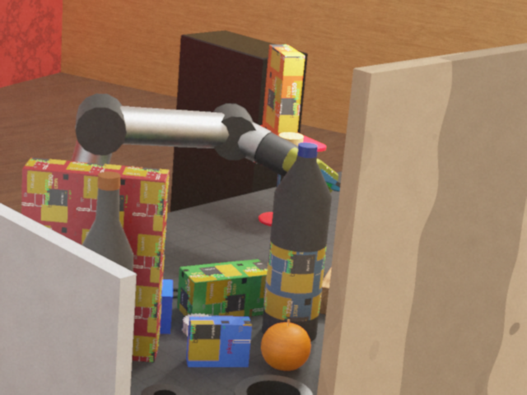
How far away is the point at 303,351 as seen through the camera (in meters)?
1.661

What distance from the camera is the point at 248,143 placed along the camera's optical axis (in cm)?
202.4

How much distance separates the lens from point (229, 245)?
214.6cm

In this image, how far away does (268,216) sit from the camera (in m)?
2.297

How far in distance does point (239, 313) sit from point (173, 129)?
13.32 inches

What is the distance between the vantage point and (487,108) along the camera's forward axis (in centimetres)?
110.7

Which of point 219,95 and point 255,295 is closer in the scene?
point 255,295

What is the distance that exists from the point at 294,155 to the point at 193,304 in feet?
1.072

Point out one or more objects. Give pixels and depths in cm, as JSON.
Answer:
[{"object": "bottle", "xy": [298, 245], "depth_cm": 171.7}]

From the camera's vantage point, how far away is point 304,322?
176.4 centimetres

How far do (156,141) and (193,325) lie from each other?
16.03 inches

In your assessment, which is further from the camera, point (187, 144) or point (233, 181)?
point (233, 181)

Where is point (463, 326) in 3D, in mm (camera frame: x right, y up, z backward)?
(209, -135, -1195)

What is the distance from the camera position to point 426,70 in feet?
3.334

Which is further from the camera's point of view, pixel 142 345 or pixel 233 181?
pixel 233 181

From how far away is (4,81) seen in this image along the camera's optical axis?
583.7cm

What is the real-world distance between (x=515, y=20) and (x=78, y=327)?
4128mm

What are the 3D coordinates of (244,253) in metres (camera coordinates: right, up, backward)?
(-0.036, -0.104, -2.113)
